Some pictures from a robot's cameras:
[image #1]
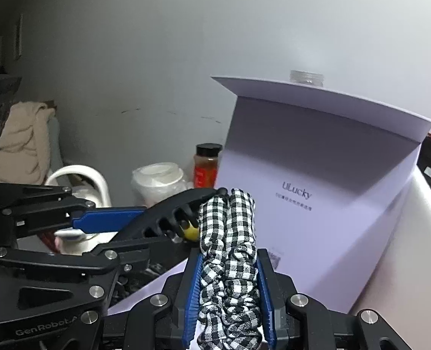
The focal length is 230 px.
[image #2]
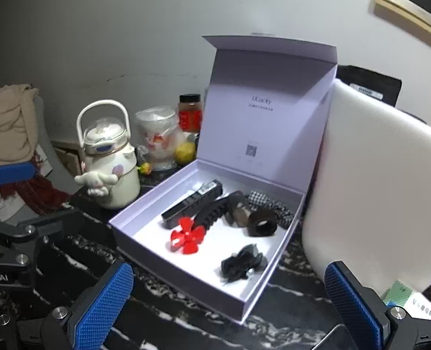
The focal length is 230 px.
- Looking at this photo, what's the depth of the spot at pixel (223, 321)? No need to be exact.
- 10 inches.
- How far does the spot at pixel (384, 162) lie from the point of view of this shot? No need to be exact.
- 7 inches.
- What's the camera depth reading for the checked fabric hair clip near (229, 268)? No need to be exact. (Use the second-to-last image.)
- 4 inches.
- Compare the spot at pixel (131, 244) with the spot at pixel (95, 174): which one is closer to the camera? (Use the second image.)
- The spot at pixel (131, 244).
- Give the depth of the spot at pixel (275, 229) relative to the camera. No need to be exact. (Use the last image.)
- 14 inches.
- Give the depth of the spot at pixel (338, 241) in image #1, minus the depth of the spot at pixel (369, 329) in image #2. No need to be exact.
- 6 inches.
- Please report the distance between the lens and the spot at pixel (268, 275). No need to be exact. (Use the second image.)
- 12 inches.
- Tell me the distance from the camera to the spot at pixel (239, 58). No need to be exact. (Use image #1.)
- 17 inches.
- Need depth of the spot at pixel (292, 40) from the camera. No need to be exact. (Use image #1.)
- 14 inches.
